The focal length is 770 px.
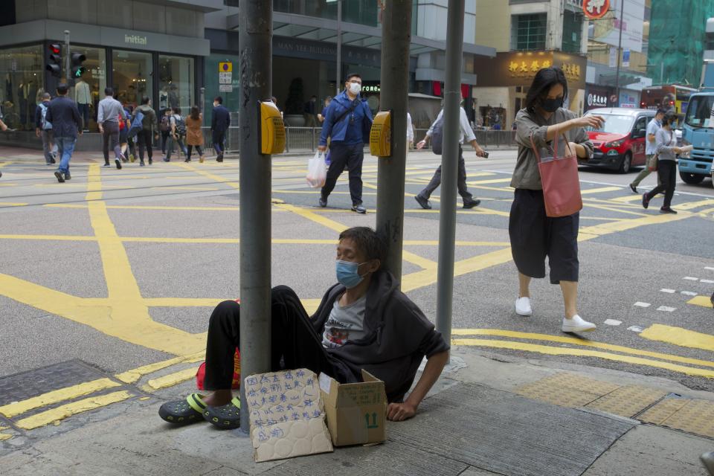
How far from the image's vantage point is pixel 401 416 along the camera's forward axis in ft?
11.2

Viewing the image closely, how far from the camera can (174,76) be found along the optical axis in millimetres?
27781

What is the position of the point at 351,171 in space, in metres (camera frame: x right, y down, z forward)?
(-0.08, -0.92, 10.66)

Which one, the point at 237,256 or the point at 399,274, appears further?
the point at 237,256

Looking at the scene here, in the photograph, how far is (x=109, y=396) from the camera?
3998mm

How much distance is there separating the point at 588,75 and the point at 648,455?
5560cm

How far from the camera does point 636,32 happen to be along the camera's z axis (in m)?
63.3

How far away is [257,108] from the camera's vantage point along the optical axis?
3.02 meters

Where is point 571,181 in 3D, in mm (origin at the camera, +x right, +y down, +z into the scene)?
(1436, -381, 5152)

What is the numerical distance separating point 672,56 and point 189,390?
69065mm

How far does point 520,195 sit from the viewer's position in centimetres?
545

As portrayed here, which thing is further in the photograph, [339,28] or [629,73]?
[629,73]

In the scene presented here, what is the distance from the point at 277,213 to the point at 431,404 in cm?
693

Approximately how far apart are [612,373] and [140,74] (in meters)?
25.0

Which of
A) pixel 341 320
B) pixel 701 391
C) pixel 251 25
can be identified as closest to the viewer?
pixel 251 25

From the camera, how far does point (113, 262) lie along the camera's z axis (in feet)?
23.5

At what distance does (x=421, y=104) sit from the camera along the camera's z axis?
3192 centimetres

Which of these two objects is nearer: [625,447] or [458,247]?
[625,447]

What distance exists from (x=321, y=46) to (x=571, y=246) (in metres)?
30.8

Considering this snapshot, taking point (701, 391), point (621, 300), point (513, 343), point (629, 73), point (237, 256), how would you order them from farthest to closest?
1. point (629, 73)
2. point (237, 256)
3. point (621, 300)
4. point (513, 343)
5. point (701, 391)

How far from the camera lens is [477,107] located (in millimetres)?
49875

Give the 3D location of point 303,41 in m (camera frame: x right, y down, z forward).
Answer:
(-2.34, -8.64, 33.81)

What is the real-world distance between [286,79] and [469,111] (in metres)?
10.9
